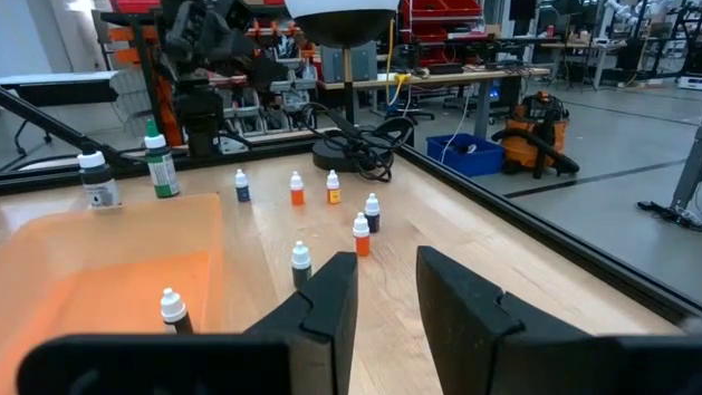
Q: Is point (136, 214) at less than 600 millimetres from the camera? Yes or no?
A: yes
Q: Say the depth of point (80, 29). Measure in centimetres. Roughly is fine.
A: about 385 centimetres
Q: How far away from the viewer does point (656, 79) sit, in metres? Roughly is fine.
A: about 4.84 metres
